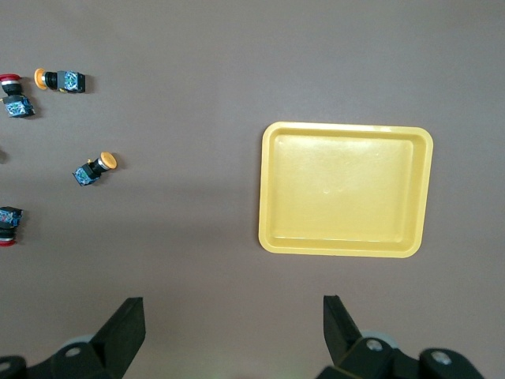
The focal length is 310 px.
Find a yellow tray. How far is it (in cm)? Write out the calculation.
Location: (344, 187)
Edges: (260, 186), (427, 193)
Size in pixels = √((427 − 260)² + (193 − 186)²) = 167 px
Real size ≈ 33.2 cm
Distance from the camera = focal length × real size ÷ size in pixels = 310 × 33.2 ÷ 167 = 61.6 cm
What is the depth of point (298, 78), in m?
0.601
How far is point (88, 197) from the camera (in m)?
0.644
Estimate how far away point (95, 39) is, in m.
0.596
